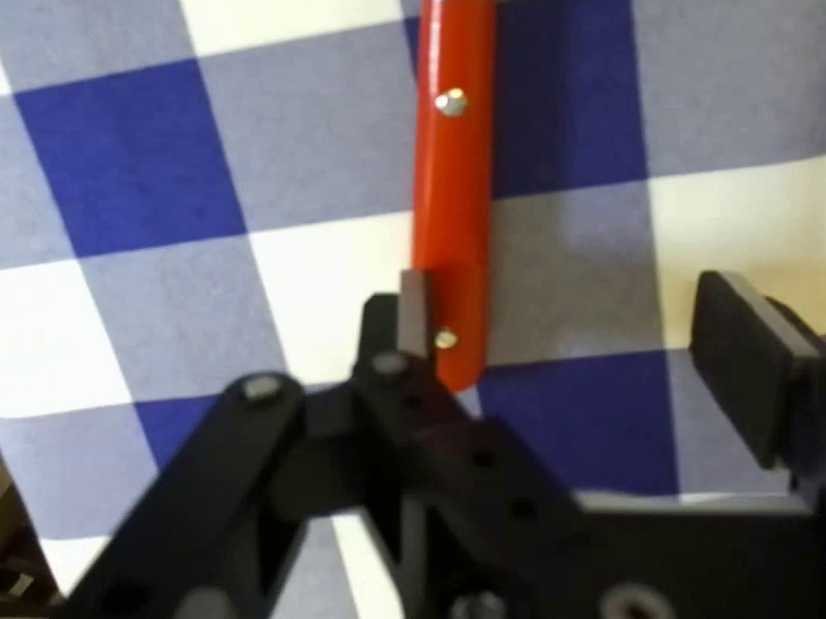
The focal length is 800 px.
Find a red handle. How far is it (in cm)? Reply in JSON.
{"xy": [457, 16], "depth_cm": 15.2}
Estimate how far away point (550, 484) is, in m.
0.092
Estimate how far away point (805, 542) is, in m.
0.092
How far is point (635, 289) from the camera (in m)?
0.180
